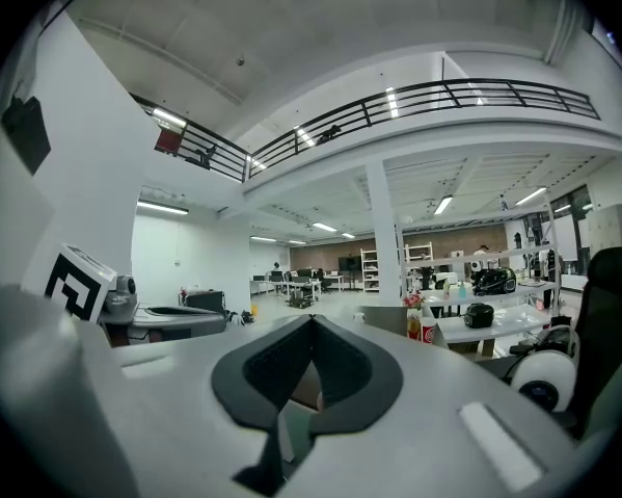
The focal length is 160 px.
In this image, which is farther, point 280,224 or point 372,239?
point 372,239

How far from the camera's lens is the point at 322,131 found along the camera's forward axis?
227.4 cm

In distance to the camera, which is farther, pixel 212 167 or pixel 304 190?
pixel 212 167

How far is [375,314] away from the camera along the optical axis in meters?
1.21

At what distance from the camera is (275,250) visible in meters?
6.69

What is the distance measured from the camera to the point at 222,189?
2508mm

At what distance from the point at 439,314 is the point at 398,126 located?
266.7 cm

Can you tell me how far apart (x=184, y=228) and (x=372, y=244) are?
6.35m

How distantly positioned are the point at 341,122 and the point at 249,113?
2791mm

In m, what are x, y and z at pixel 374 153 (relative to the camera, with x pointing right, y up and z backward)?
(0.735, 1.112, -1.563)

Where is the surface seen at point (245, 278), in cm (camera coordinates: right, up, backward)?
(-180.5, -80.9, -411.8)

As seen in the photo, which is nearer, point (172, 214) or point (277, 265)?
point (172, 214)

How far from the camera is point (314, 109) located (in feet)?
13.33

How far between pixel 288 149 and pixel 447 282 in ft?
10.02

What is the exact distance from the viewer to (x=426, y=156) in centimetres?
134.9

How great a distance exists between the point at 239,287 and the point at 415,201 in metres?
5.02

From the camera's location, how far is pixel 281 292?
6.87m

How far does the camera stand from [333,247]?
6898mm

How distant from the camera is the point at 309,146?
239.2 cm

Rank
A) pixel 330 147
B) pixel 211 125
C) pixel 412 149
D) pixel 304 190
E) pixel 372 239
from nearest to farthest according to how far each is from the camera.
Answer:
pixel 412 149
pixel 330 147
pixel 304 190
pixel 211 125
pixel 372 239

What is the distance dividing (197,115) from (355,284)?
28.161ft

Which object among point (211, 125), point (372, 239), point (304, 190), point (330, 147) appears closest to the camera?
point (330, 147)

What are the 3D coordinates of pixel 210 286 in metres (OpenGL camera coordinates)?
(-2.335, -0.879, -3.246)
